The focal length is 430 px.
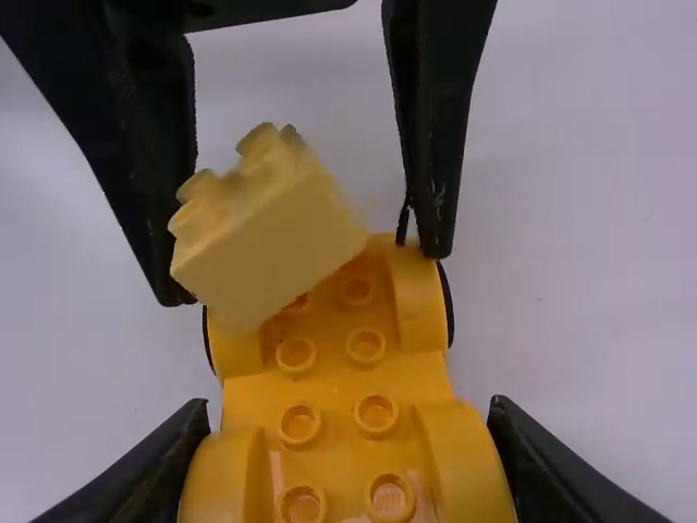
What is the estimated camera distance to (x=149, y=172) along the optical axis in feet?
0.272

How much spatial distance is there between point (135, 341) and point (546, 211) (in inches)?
5.74

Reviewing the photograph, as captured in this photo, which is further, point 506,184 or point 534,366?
point 506,184

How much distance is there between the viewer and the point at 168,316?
0.450 feet

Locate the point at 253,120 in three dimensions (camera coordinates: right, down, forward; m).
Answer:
(-0.049, -0.074, 0.215)

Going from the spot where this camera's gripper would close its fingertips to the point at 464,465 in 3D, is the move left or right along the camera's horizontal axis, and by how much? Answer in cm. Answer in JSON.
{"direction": "right", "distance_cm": 1.9}

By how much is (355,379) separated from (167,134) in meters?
0.076

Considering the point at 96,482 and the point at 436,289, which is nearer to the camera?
the point at 96,482

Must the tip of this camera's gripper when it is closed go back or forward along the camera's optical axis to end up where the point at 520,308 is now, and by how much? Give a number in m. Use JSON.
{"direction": "forward", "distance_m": 0.033}

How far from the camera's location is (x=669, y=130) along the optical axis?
180 mm

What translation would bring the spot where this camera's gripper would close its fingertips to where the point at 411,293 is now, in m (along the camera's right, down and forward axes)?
(0.014, -0.029, 0.005)

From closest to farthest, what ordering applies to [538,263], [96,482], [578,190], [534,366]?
1. [96,482]
2. [534,366]
3. [538,263]
4. [578,190]

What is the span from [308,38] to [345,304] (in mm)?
235

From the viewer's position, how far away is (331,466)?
84mm

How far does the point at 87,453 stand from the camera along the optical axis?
11.0 cm

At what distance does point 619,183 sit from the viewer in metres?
0.161

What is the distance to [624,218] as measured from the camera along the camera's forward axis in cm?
14.9

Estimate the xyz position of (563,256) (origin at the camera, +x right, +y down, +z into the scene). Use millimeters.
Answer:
(70, -3, 140)

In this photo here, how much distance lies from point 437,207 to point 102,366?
4.26 inches

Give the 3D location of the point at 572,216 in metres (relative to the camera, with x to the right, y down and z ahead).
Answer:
(0.079, -0.018, 0.152)

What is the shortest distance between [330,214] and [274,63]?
8.52 inches

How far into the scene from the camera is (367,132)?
0.198m

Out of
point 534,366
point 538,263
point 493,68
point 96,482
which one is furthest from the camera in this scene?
point 493,68

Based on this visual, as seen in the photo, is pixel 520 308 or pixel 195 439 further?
pixel 520 308

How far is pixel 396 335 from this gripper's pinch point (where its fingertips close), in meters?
0.022

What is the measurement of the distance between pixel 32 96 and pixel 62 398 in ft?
0.733

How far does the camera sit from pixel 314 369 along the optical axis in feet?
0.316
